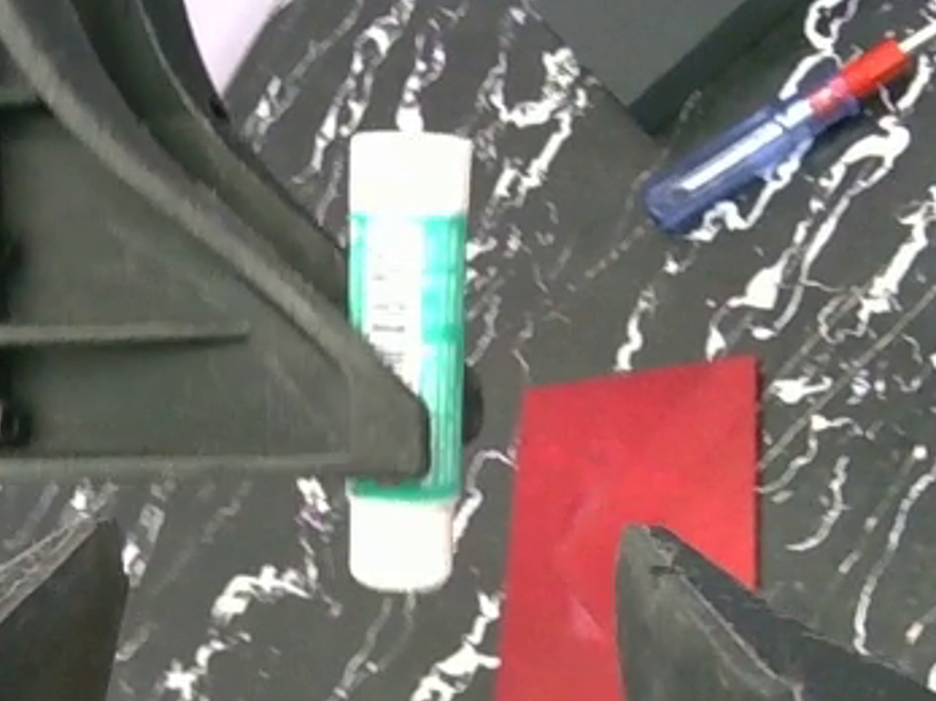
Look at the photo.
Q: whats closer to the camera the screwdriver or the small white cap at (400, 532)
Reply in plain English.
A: Going with the small white cap.
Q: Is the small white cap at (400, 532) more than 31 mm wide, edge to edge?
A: No
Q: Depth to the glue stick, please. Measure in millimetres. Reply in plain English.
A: 185 mm from the camera.
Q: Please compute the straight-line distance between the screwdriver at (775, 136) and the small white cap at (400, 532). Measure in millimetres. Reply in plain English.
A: Estimated: 360 mm.
